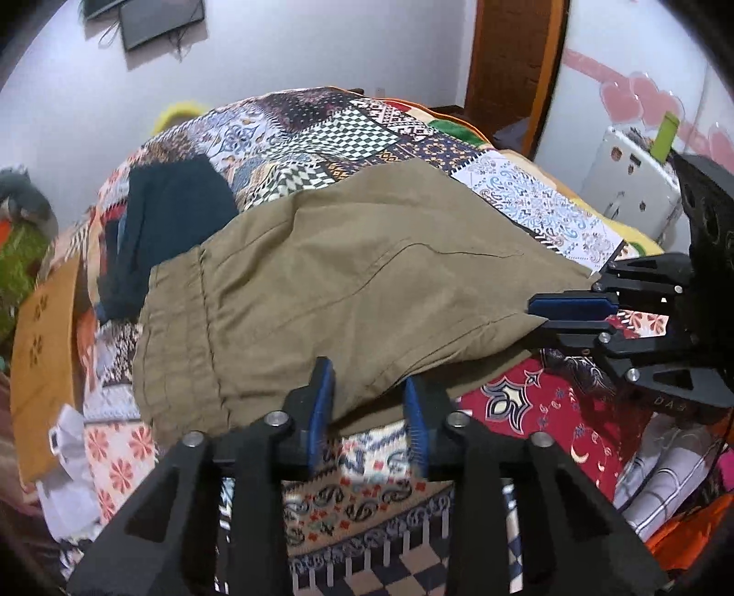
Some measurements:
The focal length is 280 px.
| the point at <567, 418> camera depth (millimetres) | 116 |
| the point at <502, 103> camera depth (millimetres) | 1603 |
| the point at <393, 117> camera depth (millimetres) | 535 |
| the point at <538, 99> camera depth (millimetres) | 919 |
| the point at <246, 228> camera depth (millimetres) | 192 |
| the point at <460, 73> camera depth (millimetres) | 1726 |
